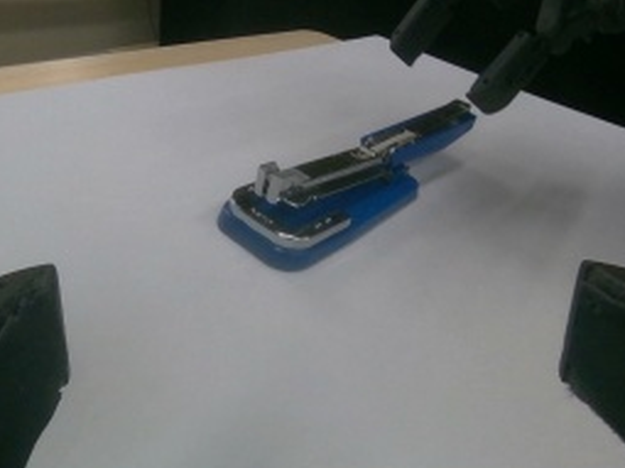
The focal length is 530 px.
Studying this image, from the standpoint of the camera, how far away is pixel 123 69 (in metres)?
0.46

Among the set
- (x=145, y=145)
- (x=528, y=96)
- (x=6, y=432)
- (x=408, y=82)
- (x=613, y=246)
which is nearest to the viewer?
(x=6, y=432)

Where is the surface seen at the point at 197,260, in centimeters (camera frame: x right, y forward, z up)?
(-5.6, 25.1, -1.3)

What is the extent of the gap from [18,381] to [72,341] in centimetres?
13.6

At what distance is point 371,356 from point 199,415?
78mm

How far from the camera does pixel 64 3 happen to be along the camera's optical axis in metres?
1.35

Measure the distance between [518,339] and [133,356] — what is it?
175 millimetres

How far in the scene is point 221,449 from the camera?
174 millimetres

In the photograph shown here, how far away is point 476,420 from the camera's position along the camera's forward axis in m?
0.21

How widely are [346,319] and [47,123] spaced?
0.757 feet

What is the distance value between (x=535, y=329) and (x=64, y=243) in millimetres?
229

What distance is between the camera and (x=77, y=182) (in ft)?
0.93

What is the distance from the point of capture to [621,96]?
2.746ft

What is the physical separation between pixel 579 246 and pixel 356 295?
0.17 m

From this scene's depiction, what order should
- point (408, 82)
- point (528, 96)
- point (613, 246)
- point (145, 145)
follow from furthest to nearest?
point (528, 96) → point (408, 82) → point (613, 246) → point (145, 145)

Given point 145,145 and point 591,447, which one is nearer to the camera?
point 591,447

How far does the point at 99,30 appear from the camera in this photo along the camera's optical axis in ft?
4.77

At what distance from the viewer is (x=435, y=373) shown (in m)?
0.23

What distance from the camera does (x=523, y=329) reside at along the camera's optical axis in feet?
0.87

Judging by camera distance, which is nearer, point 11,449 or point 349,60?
point 11,449

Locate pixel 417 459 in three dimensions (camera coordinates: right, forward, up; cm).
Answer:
(3.7, 19.0, -8.0)

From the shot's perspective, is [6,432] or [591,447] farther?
[591,447]

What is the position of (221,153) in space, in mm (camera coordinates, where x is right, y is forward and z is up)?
(-60, 345, 53)
